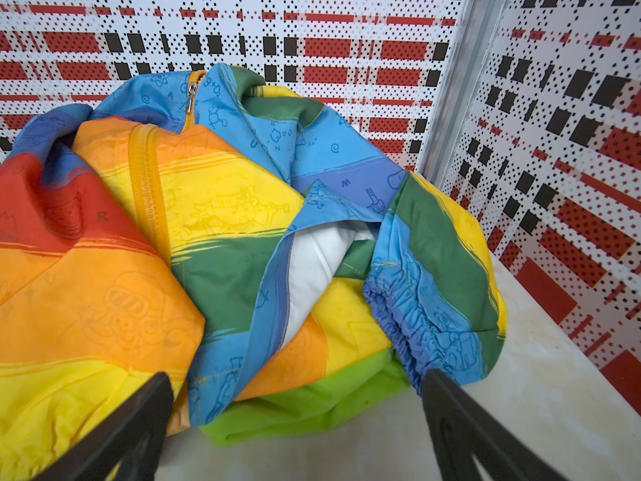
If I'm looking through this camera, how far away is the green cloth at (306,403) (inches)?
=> Looks like 6.3 in.
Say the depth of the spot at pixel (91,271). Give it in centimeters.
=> Close to 12.7 cm.
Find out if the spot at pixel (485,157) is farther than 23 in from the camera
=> nope
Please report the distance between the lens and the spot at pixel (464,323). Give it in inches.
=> It's roughly 7.2 in from the lens.
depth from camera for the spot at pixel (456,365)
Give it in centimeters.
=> The spot at pixel (456,365) sits about 17.6 cm away.
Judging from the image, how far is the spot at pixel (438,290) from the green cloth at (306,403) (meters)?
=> That's roughly 0.110 m.
